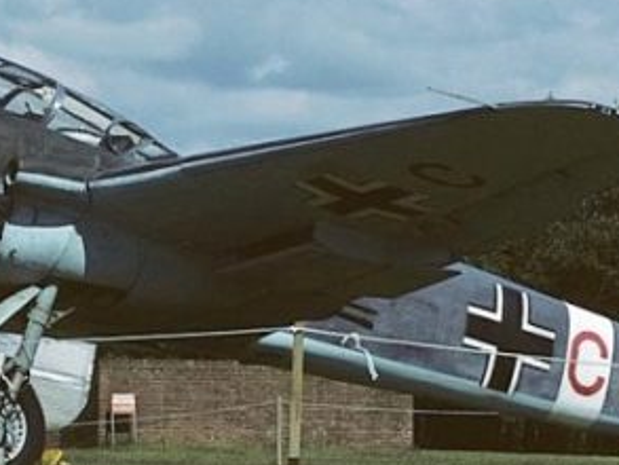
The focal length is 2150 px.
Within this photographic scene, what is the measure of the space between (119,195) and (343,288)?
2.77 m

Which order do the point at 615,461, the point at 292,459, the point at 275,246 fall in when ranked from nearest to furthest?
1. the point at 292,459
2. the point at 275,246
3. the point at 615,461

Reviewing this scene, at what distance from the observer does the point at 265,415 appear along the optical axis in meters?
50.9

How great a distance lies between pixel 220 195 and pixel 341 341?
3.38m

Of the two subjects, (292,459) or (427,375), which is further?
(427,375)

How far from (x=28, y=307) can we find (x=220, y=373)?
111 feet

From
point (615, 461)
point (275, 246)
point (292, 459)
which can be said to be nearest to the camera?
point (292, 459)

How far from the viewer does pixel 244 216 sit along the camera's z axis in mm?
18025

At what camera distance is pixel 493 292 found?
2149 centimetres

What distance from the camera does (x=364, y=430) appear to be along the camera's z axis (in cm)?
5256

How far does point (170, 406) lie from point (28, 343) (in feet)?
111

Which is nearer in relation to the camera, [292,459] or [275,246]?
[292,459]

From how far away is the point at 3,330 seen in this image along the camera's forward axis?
17905 millimetres

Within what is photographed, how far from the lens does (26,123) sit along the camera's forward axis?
17.5 meters

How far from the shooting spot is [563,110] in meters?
15.8

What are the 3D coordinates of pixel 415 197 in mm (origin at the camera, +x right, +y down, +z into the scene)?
(854, -283, 17566)

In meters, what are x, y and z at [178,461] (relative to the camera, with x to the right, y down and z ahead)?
(-2.25, 3.94, 36.93)

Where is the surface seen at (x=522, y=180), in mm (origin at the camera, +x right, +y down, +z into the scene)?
(1699, -413, 17363)

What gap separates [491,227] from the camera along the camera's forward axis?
18.2 m

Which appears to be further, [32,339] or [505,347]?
[505,347]

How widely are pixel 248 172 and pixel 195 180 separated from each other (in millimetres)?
434

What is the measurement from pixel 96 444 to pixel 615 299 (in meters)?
21.3

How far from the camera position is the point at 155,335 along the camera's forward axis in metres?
19.1
